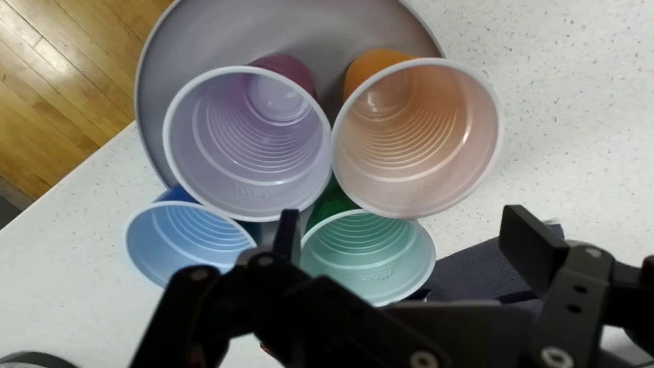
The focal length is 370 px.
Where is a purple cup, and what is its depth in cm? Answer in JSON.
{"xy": [248, 131], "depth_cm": 28.9}
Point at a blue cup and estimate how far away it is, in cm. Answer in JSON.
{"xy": [182, 235], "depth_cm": 29.4}
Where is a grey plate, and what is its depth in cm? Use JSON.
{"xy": [212, 33], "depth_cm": 28.2}
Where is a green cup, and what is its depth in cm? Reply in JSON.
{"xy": [369, 249], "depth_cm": 29.7}
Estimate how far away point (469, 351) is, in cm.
7.9
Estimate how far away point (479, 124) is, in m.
0.212
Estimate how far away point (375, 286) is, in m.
0.277
